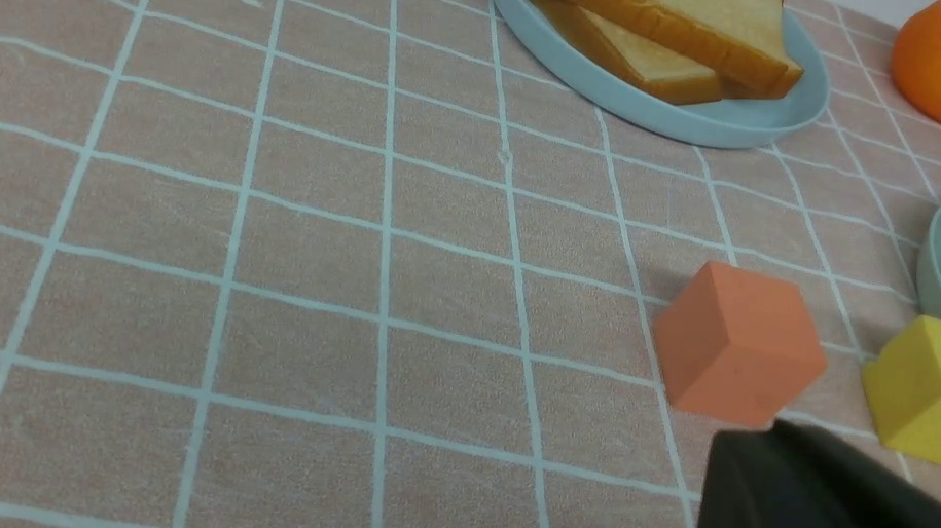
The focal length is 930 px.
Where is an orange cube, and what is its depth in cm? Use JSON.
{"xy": [732, 341], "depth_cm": 28.2}
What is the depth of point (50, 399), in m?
0.214
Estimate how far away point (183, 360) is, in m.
0.236
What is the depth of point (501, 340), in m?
0.289
